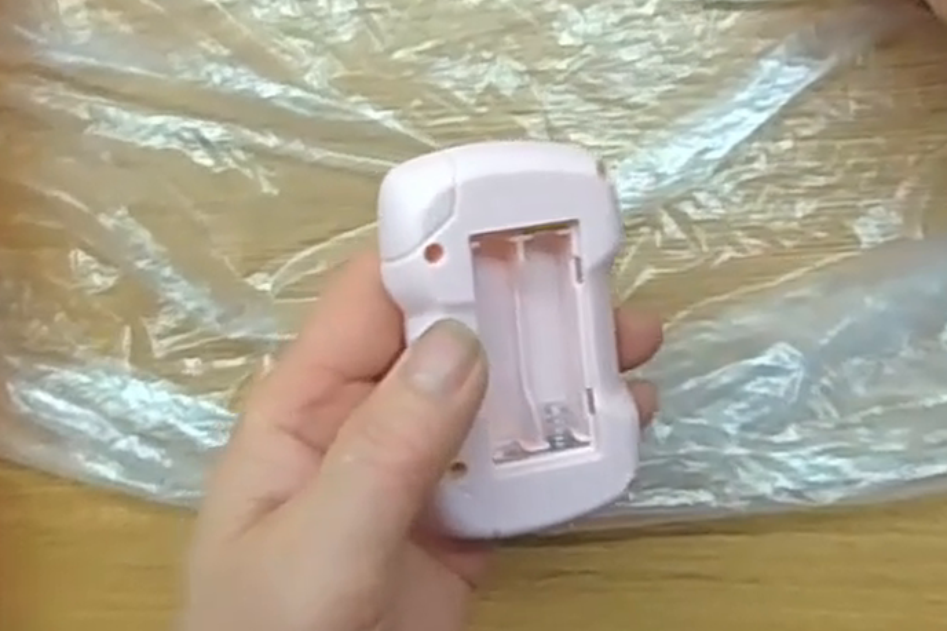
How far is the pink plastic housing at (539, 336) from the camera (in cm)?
23.9
